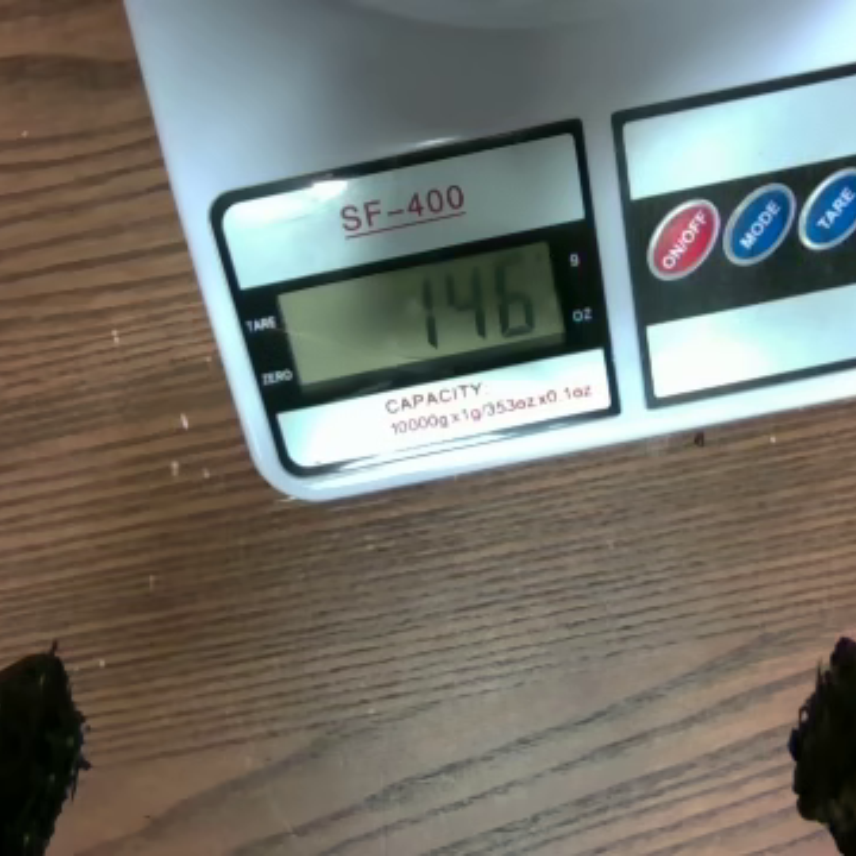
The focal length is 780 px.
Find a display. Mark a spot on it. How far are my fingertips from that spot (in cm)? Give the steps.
Where the fingertips would meet: at (449, 702), depth ≈ 9.5 cm
Display: at (471, 305), depth ≈ 14.7 cm
Forward = object depth − fingertip depth = 14.7 − 9.5 = 5.2 cm
Right of the fingertips ≈ 0.4 cm
Down from the fingertips ≈ -5.7 cm
Total distance = √(forward² + right² + down²) = √(5.2² + 0.4² + (-5.7)²) = 7.7 cm
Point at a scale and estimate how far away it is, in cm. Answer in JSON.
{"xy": [583, 224], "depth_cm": 14.2}
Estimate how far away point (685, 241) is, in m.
0.144
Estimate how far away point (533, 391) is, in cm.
15.2
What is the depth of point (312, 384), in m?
0.150
